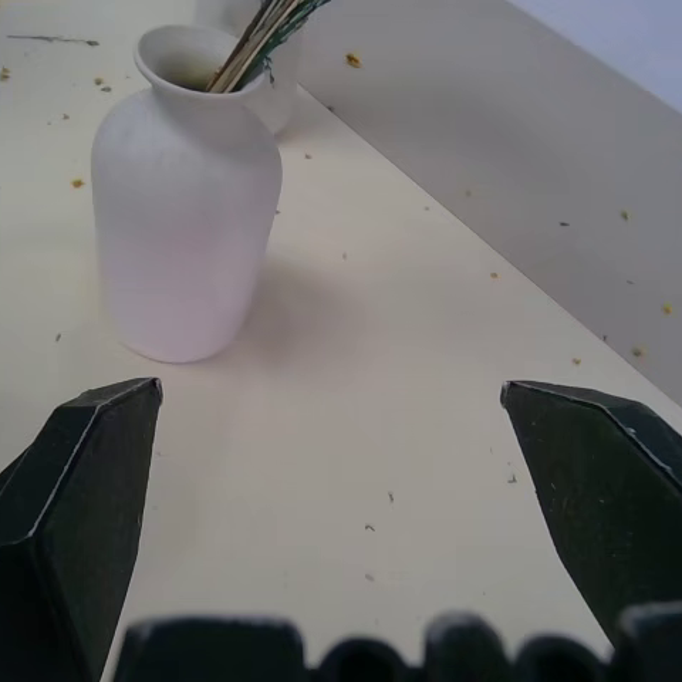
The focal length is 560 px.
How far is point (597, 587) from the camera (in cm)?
7.7
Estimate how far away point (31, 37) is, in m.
0.41
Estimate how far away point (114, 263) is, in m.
0.24
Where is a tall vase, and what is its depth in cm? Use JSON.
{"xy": [185, 159], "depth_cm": 19.6}
